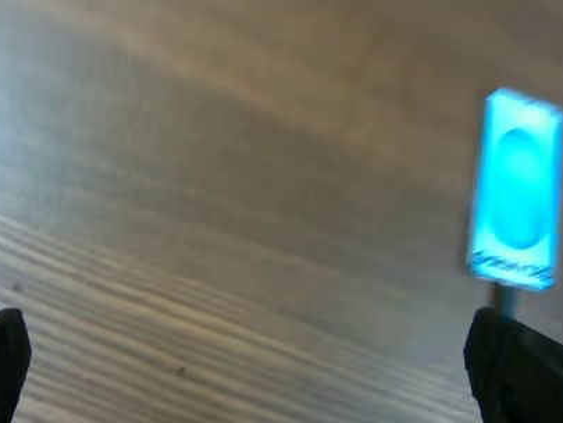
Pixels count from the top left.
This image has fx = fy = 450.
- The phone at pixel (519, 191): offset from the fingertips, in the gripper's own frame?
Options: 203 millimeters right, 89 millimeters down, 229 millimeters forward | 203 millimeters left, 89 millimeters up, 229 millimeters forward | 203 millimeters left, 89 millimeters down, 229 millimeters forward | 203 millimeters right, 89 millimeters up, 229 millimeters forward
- 203 millimeters right, 89 millimeters down, 229 millimeters forward
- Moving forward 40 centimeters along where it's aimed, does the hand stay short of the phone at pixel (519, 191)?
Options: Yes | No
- No
